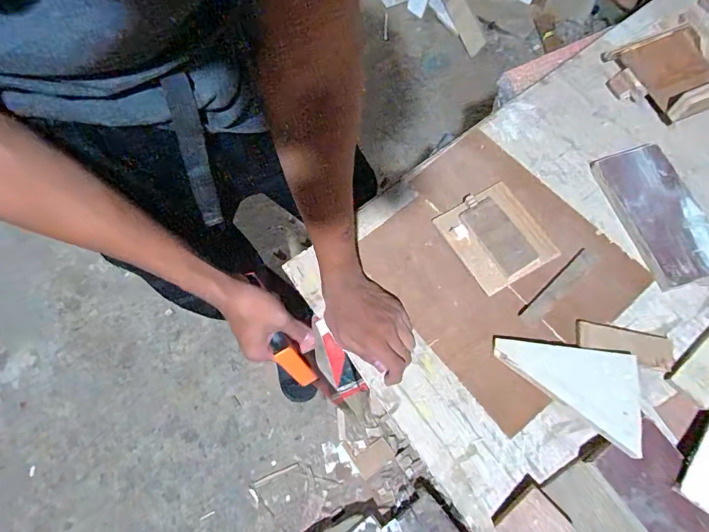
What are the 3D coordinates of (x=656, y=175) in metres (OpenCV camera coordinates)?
(0.413, -0.124, 0.569)

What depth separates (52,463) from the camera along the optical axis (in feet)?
3.898

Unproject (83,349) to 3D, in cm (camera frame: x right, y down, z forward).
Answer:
(-83.8, 25.7, 128.9)

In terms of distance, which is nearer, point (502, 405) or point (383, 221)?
point (502, 405)

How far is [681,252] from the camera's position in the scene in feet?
1.736

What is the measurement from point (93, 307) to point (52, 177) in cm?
117.0

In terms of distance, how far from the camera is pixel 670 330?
20.49 inches

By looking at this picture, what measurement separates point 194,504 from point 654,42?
1.423 metres

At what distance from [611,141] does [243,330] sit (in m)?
0.574

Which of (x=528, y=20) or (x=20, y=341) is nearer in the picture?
(x=20, y=341)

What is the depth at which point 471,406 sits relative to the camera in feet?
1.675

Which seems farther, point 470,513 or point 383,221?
point 383,221

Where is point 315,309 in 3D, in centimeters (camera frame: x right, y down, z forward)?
(-5.3, 6.0, 57.2)

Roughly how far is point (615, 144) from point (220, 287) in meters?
0.577

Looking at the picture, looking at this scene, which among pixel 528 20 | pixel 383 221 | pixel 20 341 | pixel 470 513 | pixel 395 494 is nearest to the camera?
pixel 470 513

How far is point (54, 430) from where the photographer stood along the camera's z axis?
1.217 m

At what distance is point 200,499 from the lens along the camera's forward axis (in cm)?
113.2

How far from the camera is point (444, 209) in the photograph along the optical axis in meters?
0.588

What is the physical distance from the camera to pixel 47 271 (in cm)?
136.4

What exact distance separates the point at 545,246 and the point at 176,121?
46.0cm

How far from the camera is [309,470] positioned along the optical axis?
1143 millimetres

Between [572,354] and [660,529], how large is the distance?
186 mm

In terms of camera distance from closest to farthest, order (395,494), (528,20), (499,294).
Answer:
(499,294) → (395,494) → (528,20)
